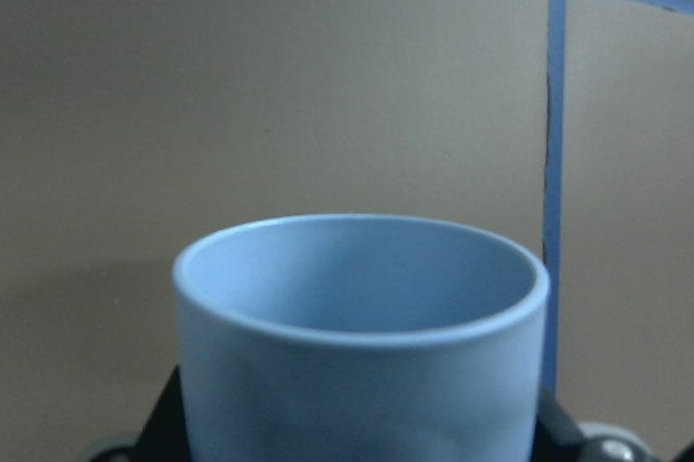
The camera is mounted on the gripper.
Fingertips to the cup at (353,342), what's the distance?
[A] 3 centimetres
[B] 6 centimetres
[B] 6 centimetres
